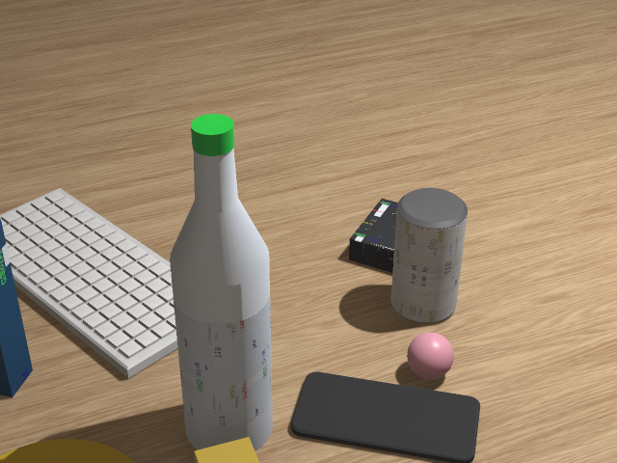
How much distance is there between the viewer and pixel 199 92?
4.517 ft

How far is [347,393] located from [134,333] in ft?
0.696

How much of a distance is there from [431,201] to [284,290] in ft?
0.611

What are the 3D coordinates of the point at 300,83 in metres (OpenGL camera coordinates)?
(-0.012, 0.209, -1.400)

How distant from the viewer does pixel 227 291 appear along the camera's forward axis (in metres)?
0.734

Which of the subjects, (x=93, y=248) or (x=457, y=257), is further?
(x=93, y=248)

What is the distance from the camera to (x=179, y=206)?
114.6 centimetres

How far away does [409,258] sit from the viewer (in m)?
0.940

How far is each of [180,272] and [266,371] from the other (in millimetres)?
126

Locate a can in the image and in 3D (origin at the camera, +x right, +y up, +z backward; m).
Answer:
[428,254], at (0.112, -0.021, -0.928)

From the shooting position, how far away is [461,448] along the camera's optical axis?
0.839 m

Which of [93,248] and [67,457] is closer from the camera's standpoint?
[67,457]

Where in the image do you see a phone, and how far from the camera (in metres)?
(388,417), 0.868 metres

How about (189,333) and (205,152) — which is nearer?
(205,152)

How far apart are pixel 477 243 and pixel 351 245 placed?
146 mm

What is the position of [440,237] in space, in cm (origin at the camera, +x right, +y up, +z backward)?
(12.2, -0.6, -91.7)

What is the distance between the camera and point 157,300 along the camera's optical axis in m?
0.982

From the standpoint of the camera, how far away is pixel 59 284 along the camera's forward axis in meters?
1.002

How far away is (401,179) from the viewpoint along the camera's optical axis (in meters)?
1.197
